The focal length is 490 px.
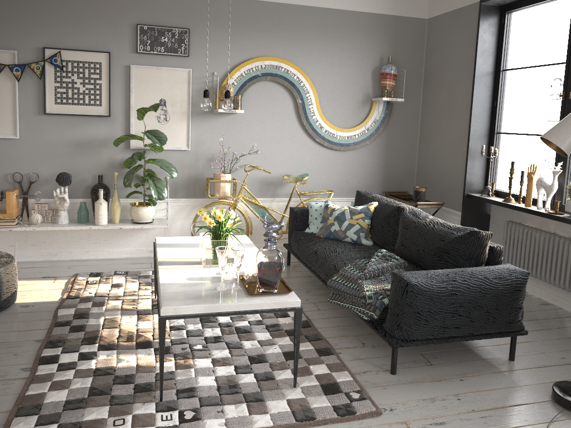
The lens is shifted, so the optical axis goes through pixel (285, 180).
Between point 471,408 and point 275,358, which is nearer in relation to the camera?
point 471,408

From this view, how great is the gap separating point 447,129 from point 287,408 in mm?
3583

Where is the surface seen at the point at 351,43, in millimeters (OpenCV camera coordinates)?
(712, -1472, 5313)

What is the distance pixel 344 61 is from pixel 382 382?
352cm

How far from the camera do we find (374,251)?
3986 millimetres

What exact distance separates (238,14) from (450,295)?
11.4 feet

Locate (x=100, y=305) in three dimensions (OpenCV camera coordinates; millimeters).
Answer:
(-1363, 922, 3626)

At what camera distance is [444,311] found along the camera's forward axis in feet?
9.13

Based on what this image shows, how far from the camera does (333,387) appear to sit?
265 centimetres

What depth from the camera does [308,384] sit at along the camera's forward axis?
267 cm

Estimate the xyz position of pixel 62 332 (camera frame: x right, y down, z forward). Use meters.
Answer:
(-1.43, 0.98, 3.17)

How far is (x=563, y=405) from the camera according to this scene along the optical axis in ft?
8.43

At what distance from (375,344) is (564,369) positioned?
44.5 inches

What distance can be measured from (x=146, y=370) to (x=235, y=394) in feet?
1.81

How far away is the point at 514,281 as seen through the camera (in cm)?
294

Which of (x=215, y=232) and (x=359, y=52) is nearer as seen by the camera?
(x=215, y=232)

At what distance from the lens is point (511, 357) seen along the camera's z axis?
10.1ft

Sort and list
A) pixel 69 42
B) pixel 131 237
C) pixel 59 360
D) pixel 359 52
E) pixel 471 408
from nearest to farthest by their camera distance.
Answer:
1. pixel 471 408
2. pixel 59 360
3. pixel 69 42
4. pixel 131 237
5. pixel 359 52

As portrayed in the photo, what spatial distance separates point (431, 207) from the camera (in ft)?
16.4

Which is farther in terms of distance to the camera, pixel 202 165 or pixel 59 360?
pixel 202 165

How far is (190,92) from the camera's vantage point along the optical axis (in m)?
4.89

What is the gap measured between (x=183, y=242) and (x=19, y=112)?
220 cm

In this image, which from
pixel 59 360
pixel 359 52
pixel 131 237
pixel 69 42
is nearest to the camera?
pixel 59 360
